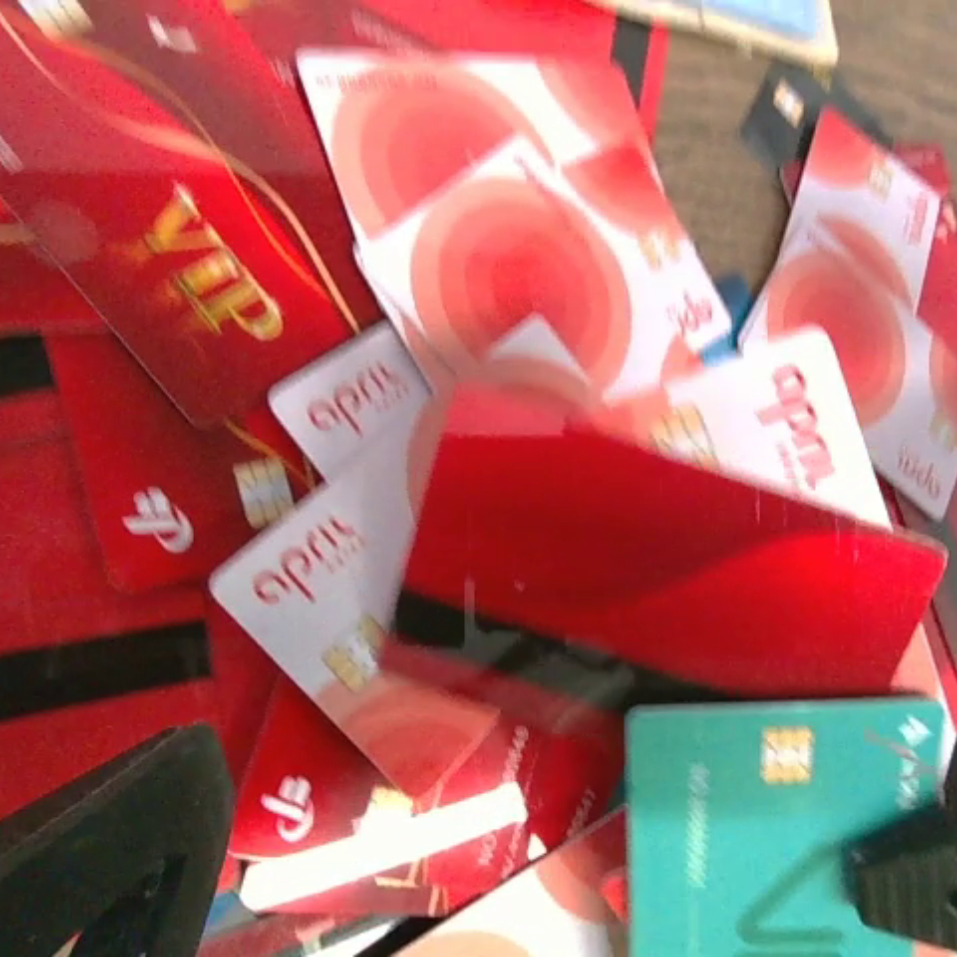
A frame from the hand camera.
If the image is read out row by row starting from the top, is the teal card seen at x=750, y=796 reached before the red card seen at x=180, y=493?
No.
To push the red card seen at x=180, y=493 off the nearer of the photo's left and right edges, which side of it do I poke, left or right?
Right.
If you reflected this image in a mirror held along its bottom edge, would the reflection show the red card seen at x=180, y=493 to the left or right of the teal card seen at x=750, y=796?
Left.
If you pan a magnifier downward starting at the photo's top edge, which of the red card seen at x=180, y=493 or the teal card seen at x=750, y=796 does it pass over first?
The red card.
